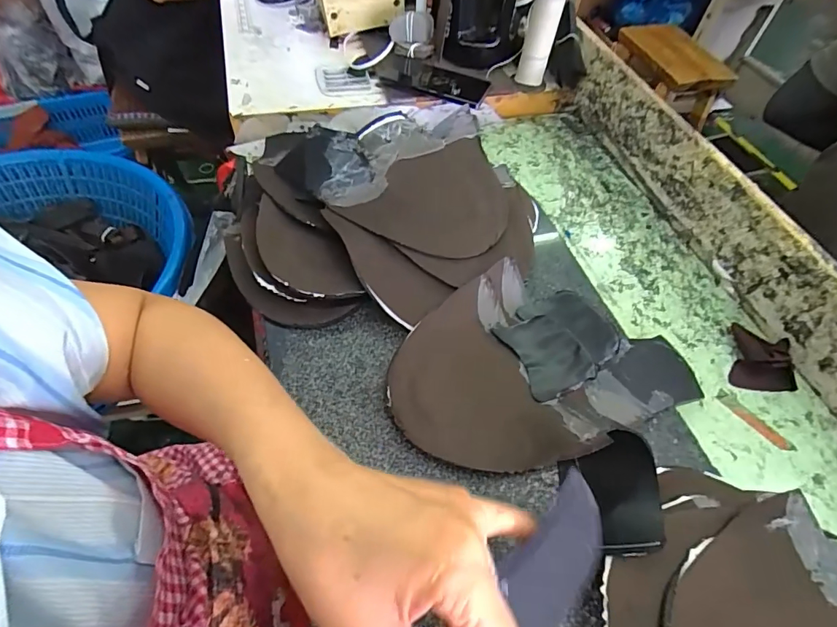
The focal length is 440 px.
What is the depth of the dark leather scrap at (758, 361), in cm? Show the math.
Endpoints: (727, 378), (795, 378)
Actual span ≈ 7.0 cm
Span in the image = 795 - 727 = 68 px
Distance = focal length · actual span / span in the image = 440 · 7.0 / 68 = 45.3 cm
